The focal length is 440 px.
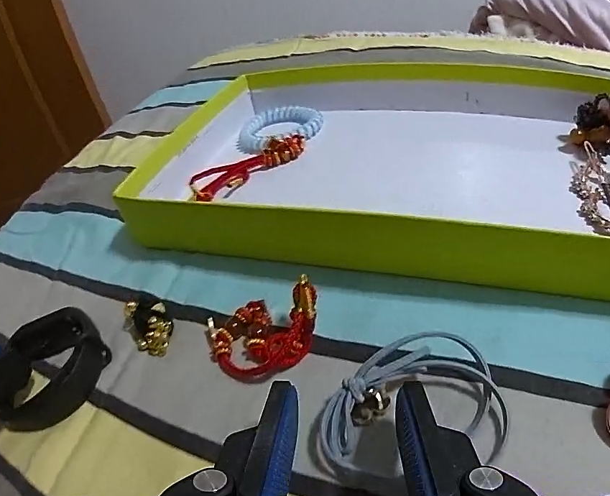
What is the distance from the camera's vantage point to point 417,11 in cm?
117.2

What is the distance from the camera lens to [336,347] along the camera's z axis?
15.6 centimetres

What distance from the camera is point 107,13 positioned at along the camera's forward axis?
3.596 ft

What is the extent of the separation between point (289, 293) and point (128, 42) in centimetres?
129.7

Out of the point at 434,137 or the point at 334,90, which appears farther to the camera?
the point at 334,90

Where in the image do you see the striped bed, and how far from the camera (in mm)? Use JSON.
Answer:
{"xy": [49, 451], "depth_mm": 146}

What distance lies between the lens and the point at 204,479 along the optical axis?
7.6cm

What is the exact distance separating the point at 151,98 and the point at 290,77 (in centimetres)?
21.2

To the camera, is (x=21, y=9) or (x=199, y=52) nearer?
(x=21, y=9)

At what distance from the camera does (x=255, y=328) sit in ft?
0.535

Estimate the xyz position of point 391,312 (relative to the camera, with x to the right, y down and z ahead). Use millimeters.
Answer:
(32, 24, 161)

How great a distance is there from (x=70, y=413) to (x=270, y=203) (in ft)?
0.463

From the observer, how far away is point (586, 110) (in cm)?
20.0

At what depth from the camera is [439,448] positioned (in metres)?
0.084

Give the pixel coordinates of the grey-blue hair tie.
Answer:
(355,389)

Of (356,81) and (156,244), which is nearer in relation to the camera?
(156,244)

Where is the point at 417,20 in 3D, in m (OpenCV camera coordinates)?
(0.325, -0.702, 1.193)

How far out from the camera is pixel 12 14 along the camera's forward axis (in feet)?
2.463

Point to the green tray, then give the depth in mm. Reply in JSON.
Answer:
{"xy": [419, 249], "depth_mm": 156}

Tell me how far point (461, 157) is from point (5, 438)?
268 mm
